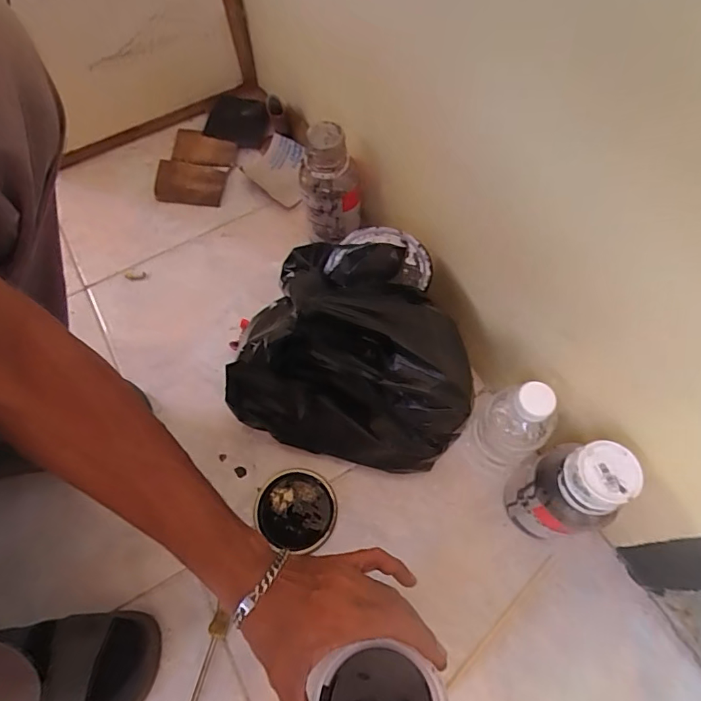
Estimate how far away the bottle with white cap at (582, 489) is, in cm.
44.0
